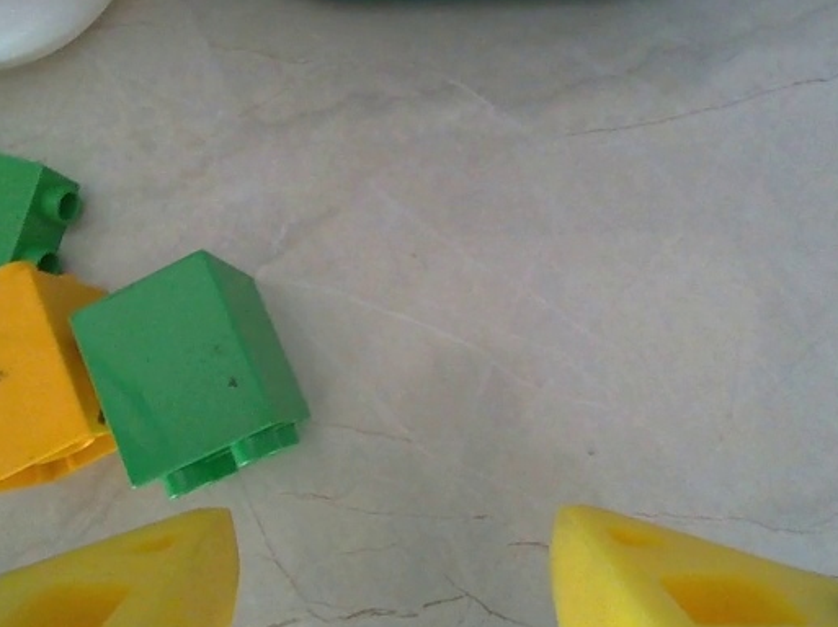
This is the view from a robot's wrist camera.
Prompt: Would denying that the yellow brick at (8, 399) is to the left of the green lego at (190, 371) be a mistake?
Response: yes

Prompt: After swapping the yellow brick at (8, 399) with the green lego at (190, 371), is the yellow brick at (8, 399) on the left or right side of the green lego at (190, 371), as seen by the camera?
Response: right

